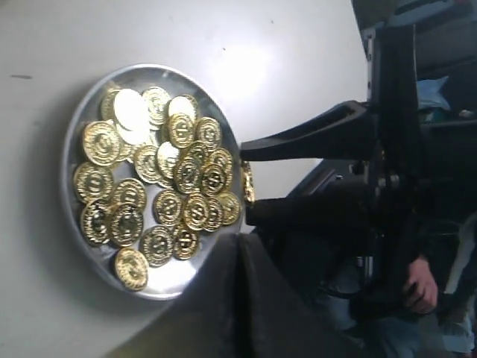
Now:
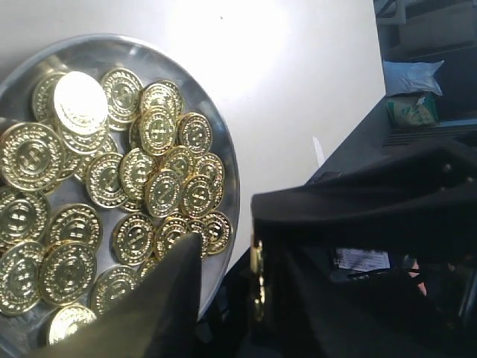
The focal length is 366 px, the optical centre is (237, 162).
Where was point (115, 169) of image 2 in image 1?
[153, 156]
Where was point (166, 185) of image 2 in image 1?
[189, 169]
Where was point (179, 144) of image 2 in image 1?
[197, 139]
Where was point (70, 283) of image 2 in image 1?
[127, 231]
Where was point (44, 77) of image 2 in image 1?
[107, 93]
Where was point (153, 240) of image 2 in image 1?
[182, 209]
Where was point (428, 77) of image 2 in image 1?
[434, 93]
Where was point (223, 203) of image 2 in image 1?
[233, 186]
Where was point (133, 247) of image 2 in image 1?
[168, 213]
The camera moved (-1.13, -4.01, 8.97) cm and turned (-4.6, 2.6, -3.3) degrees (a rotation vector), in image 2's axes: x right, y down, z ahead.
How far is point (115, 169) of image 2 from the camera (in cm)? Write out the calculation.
In image 1: (153, 156)
Lens distortion: small
Without the rotation = (153, 156) rotated by (4.6, -2.6, 3.3) degrees = (136, 121)
Shift in y = 121 - 169 = -48 px
Pixels from centre = 121 - 162 = -41 px
Depth = (focal length * move down - pixels from centre * move ahead) / shift = (366 * (-4.01) - (-41) * 8.97) / (-48) = (-1467.66 - (-367.77)) / (-48) = -1099.89 / (-48) = 22.9 cm
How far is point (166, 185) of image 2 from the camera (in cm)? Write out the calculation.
In image 1: (189, 169)
Lens distortion: small
Without the rotation = (189, 169) rotated by (4.6, -2.6, 3.3) degrees = (172, 136)
Shift in y = 136 - 185 = -49 px
Pixels from centre = 136 - 162 = -26 px
Depth = (focal length * move down - pixels from centre * move ahead) / shift = (366 * (-4.01) - (-26) * 8.97) / (-49) = (-1467.66 - (-233.22)) / (-49) = -1234.44 / (-49) = 25.2 cm
